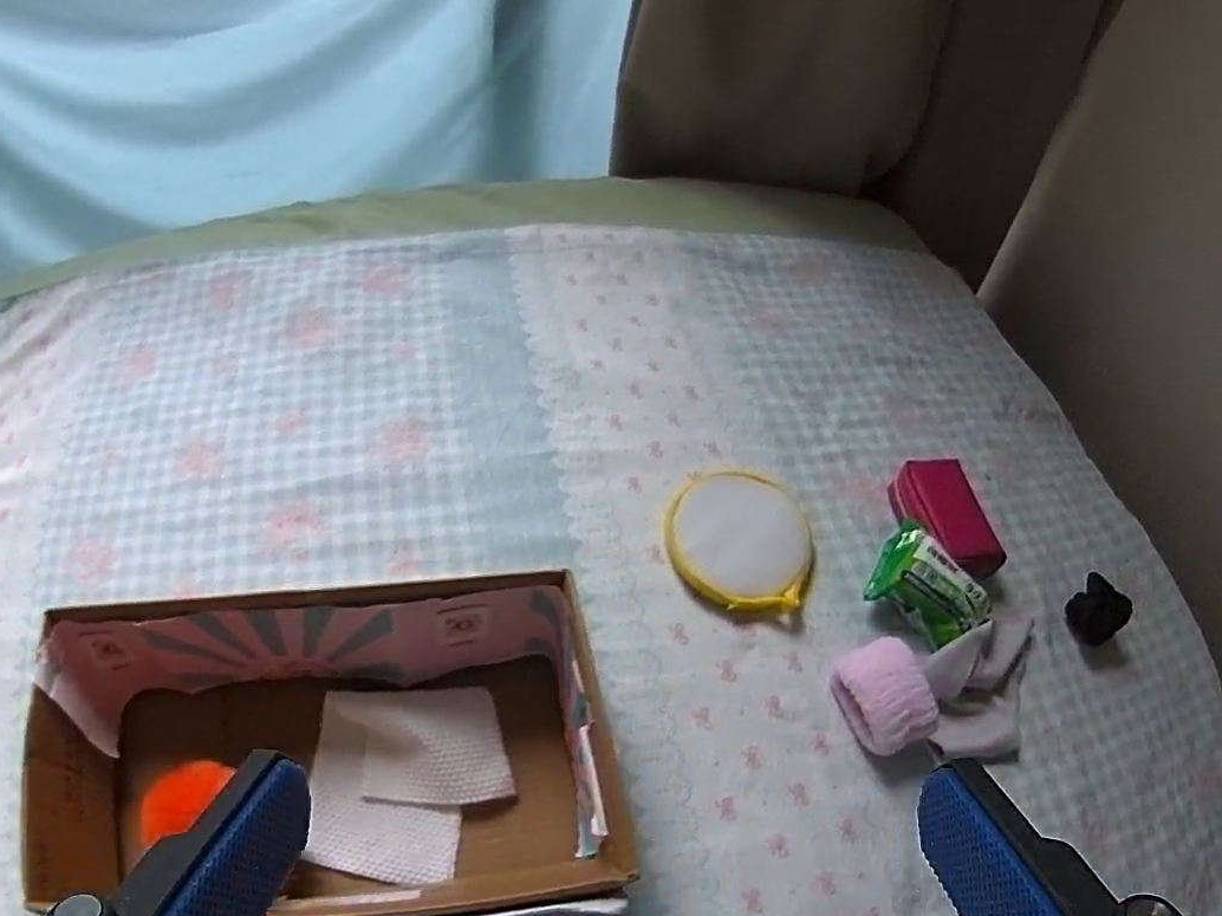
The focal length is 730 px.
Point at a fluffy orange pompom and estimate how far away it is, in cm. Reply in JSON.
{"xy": [180, 792], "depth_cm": 32.5}
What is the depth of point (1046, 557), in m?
0.56
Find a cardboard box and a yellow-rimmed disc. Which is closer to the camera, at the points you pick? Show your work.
Cardboard box: pixel (141, 690), depth ≈ 40.2 cm
Yellow-rimmed disc: pixel (738, 541), depth ≈ 51.7 cm
Compare the depths: 40.2 < 51.7
Closer: cardboard box
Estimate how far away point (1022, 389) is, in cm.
68.2
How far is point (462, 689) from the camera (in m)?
0.43
